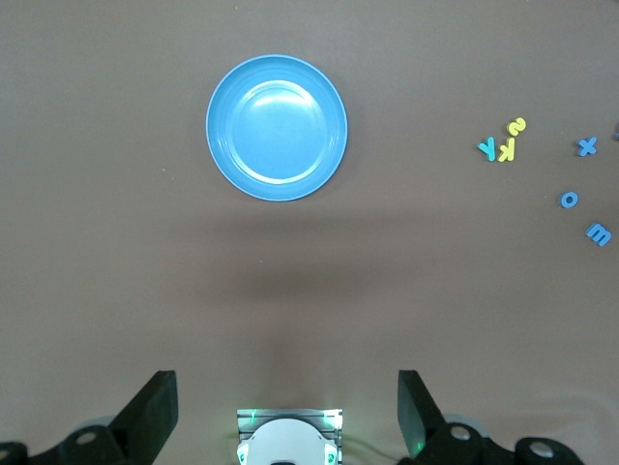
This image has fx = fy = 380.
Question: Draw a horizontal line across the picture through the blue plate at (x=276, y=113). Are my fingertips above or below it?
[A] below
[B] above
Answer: [A]

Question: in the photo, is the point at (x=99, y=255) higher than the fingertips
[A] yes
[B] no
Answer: [A]

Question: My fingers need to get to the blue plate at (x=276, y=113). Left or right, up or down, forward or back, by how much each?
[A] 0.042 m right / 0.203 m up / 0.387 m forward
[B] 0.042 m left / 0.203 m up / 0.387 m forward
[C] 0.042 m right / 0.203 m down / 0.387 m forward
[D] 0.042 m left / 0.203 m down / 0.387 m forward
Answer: [B]

